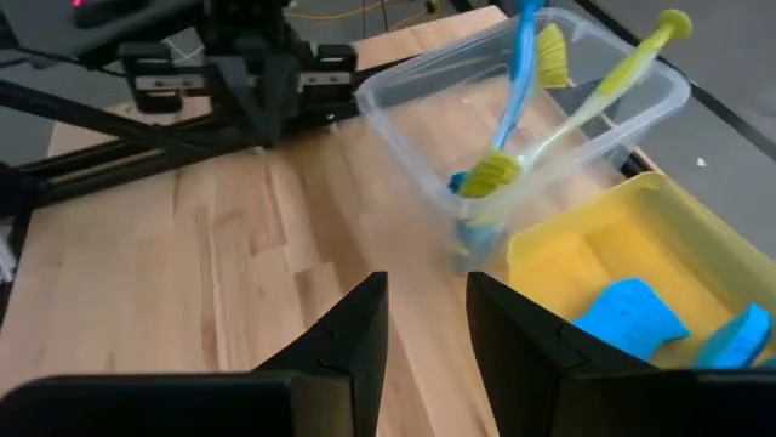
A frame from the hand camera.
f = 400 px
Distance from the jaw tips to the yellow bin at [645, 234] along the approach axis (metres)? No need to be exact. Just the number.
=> 0.29
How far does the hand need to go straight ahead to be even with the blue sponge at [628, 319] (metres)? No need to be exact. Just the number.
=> 0.21
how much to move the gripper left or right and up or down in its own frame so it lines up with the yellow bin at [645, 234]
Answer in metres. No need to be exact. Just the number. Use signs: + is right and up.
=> [0.26, -0.11]
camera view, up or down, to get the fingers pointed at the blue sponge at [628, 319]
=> down
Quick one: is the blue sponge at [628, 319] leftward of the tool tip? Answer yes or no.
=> no
